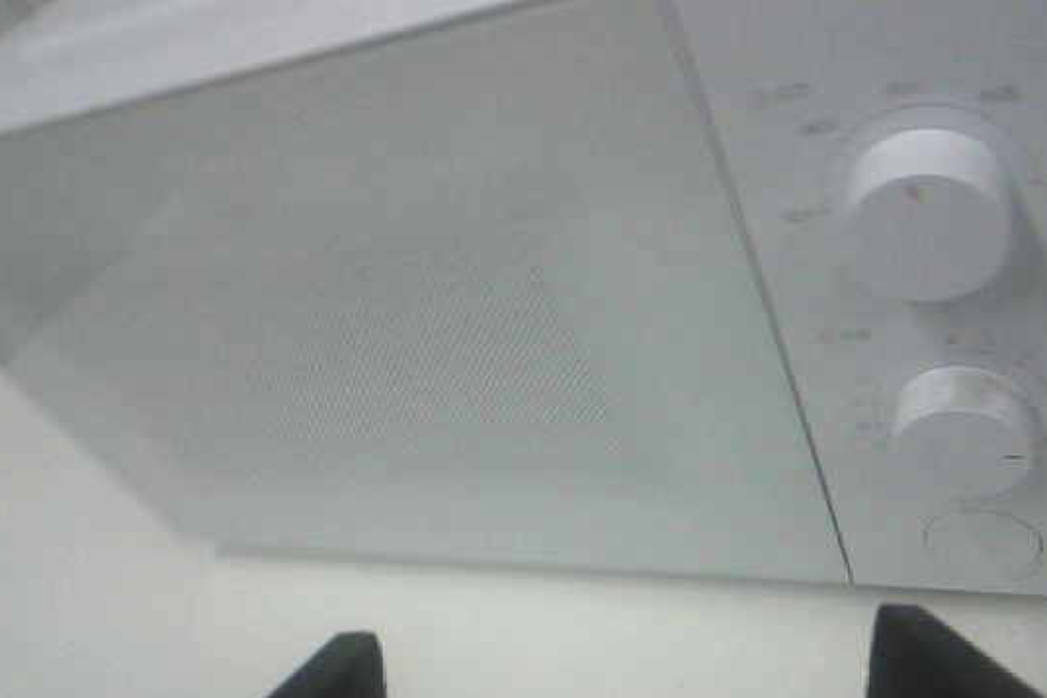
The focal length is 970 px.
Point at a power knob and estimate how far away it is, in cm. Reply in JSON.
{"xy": [963, 425], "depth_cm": 26.0}
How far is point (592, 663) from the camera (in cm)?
39.1
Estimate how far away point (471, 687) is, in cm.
40.5
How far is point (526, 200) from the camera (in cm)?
25.8
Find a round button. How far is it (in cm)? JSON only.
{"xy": [928, 210], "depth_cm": 21.7}
